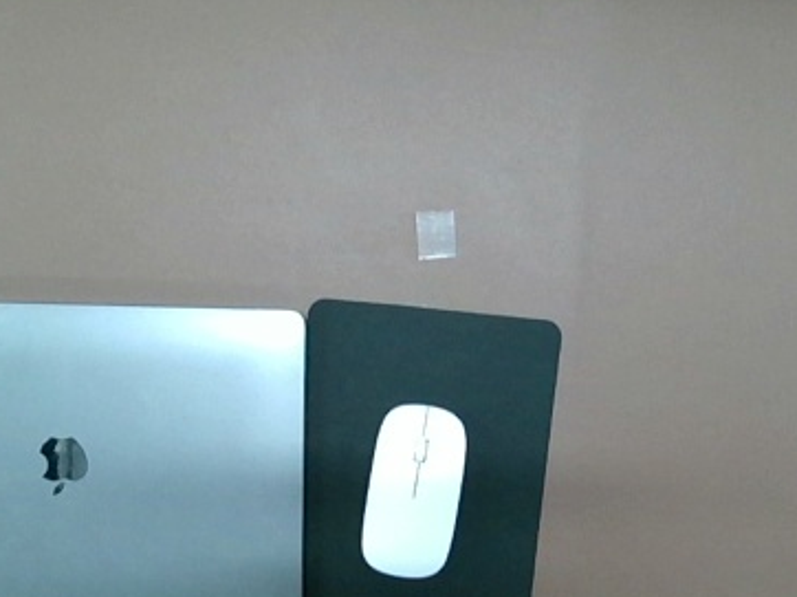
Q: I'd like the distance from the camera to the laptop seen at [53, 463]. (in metres)
A: 0.540
Q: Is the white mouse seen at [421, 448] more than 0.13m wide, edge to edge?
A: no
Q: Please estimate the real-world length of the white mouse seen at [421, 448], taking its longest visible dimension. (in metres)
A: 0.109
